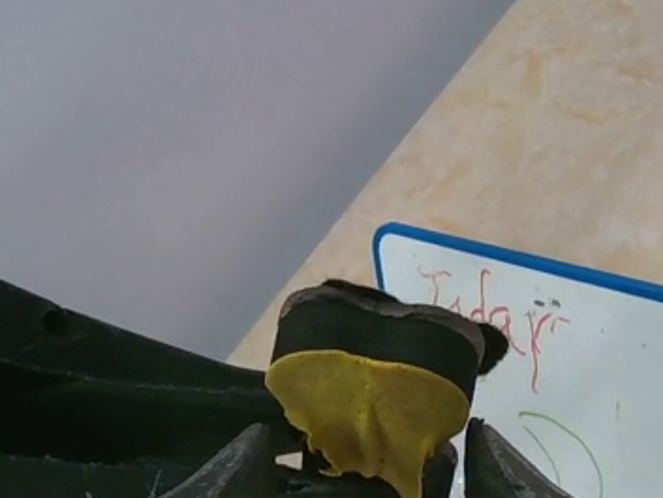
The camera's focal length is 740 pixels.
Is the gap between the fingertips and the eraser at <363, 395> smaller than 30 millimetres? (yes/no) Yes.
